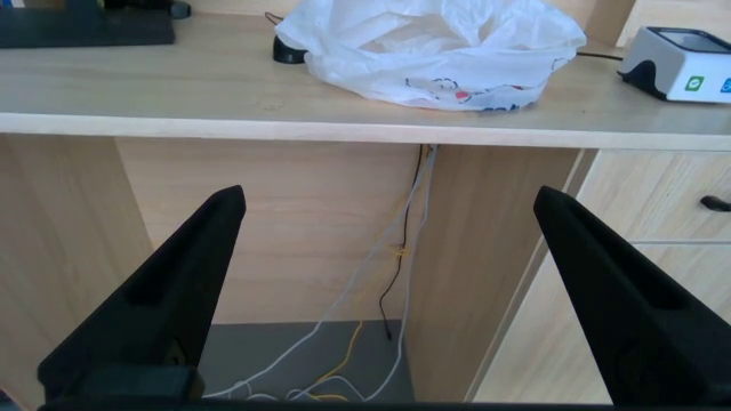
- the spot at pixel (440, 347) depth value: 87.6 centimeters
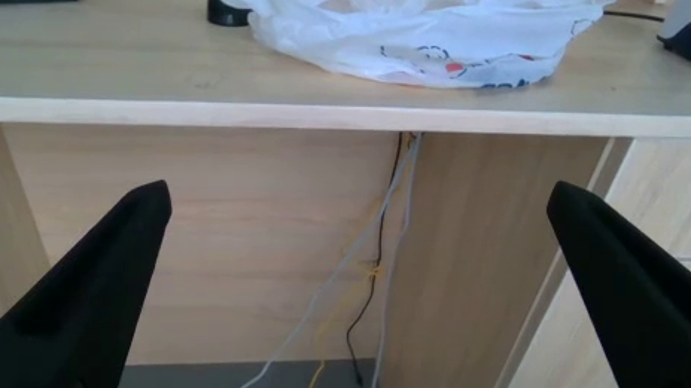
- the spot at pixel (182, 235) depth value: 98.7 centimeters
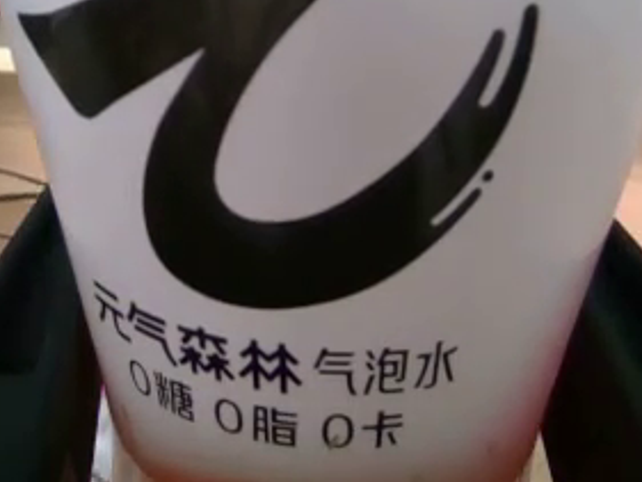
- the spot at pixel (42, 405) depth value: 7.5 centimeters
